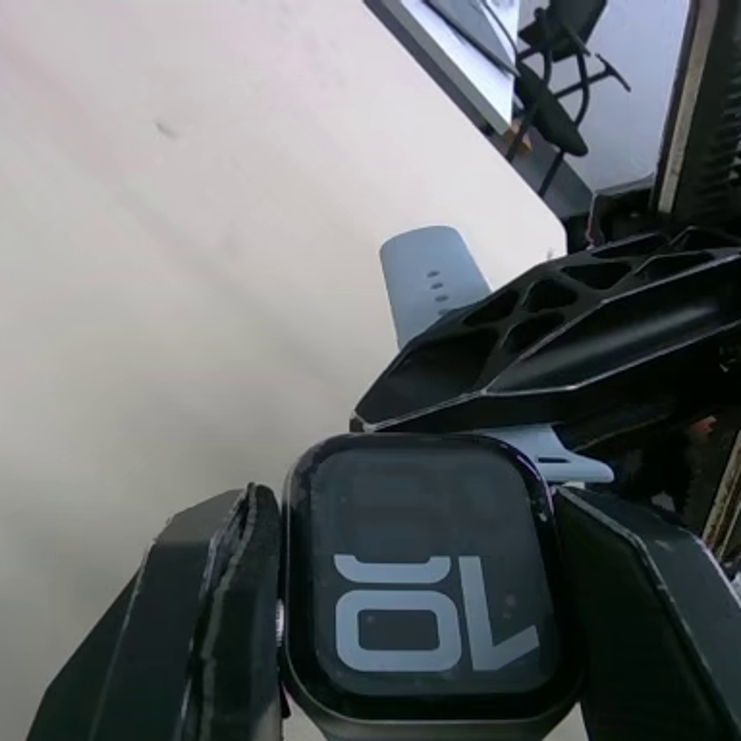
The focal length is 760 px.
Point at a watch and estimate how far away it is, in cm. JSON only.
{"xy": [427, 647], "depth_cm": 8.2}
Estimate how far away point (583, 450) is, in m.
0.115
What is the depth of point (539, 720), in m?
0.079
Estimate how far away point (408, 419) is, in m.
0.106
